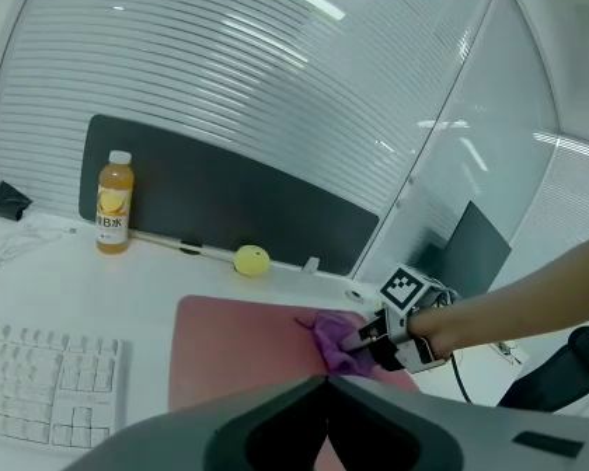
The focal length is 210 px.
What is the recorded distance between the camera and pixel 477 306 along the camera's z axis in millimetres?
203

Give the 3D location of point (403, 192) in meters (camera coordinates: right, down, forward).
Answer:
(0.366, -0.158, 0.672)

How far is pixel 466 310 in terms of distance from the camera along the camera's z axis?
0.213 meters

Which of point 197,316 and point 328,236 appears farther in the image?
point 328,236

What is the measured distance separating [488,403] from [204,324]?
0.725m

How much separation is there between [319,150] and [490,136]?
842 millimetres

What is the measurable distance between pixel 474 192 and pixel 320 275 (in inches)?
33.23

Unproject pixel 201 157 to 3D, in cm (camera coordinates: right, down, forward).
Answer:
(-20.4, -17.3, 45.3)

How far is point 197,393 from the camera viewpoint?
20.7 cm

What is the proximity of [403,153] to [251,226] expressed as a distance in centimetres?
51.9

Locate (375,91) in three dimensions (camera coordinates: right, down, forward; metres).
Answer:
(0.208, -0.409, 0.522)

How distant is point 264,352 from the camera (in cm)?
30.8

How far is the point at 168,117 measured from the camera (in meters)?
0.424

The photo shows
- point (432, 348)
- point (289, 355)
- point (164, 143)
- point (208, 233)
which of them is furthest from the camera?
point (208, 233)

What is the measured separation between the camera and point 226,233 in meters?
0.538

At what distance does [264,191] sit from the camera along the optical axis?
522 millimetres

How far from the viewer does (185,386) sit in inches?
8.28

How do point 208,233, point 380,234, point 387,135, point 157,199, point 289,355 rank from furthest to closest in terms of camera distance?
point 380,234, point 387,135, point 208,233, point 157,199, point 289,355

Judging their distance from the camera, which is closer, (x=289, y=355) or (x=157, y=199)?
(x=289, y=355)

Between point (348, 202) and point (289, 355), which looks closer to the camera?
point (289, 355)

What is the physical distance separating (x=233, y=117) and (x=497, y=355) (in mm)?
1302

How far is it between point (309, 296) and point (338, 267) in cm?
20.1

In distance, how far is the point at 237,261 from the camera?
1.614 ft
